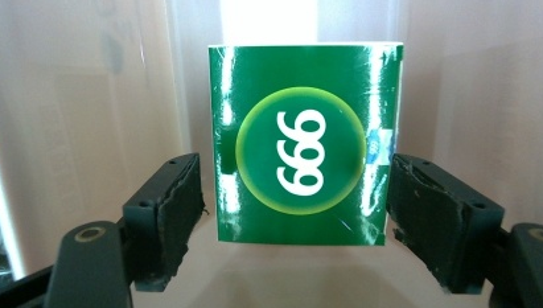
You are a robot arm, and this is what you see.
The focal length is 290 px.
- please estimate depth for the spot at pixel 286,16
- ~18.0 cm.
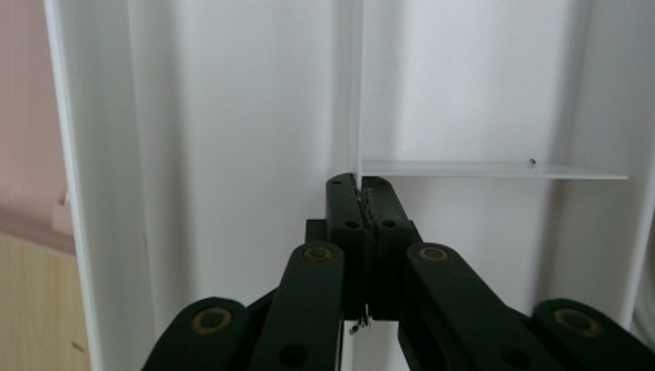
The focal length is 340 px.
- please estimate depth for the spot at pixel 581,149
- ~18.6 cm.
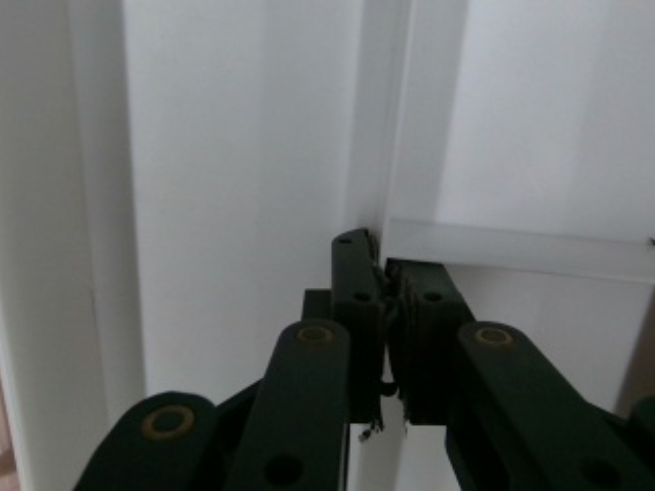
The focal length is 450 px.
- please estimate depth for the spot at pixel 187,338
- ~16.7 cm.
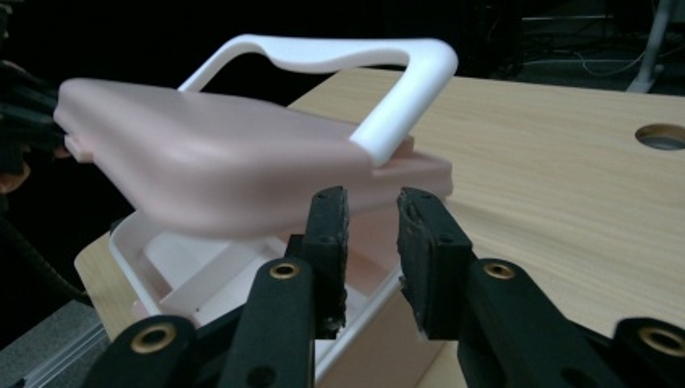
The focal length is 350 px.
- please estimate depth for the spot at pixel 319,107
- ~63.0 cm.
